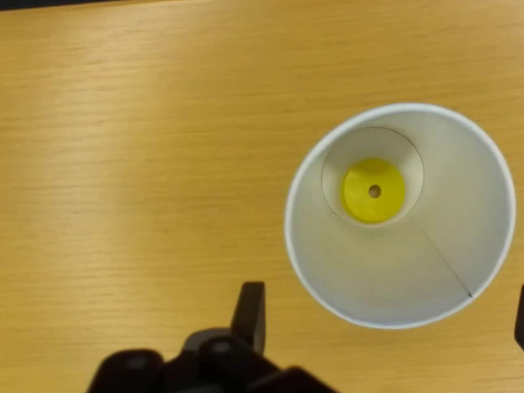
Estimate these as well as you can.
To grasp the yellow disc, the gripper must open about 39 mm.
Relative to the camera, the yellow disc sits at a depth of 282 mm.
